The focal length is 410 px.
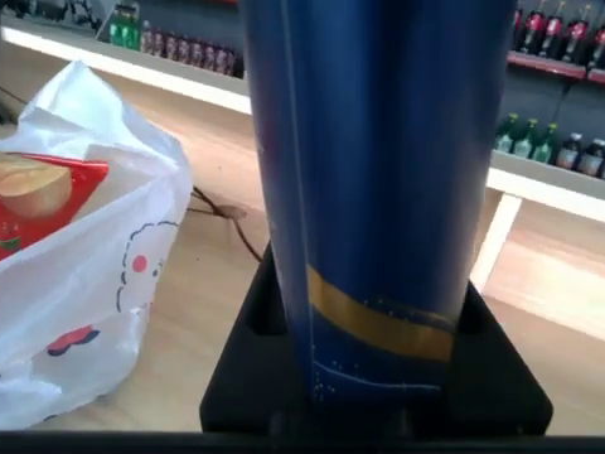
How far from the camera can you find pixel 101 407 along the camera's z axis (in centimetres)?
26.4

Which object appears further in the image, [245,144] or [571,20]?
[571,20]

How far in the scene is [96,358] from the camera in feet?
0.782

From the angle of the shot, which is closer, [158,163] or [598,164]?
[158,163]

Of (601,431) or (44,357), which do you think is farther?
(601,431)

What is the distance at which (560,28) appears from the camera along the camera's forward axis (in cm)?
153.4

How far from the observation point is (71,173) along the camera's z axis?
0.266 meters

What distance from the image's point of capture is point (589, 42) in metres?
1.518

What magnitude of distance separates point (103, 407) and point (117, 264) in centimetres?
11.4

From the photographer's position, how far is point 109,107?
28.1 centimetres

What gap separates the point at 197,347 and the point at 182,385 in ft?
0.125

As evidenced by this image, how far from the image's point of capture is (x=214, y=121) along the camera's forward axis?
576 millimetres

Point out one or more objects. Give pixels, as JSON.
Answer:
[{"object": "blue tube", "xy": [374, 189]}]

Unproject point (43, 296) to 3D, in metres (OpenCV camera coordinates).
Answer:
(-0.114, 0.031, 0.186)

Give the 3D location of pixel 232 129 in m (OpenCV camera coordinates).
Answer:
(-0.094, -0.133, 0.566)

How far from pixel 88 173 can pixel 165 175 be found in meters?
0.067

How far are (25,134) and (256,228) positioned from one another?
265 mm

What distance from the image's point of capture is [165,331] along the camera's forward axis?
13.20 inches
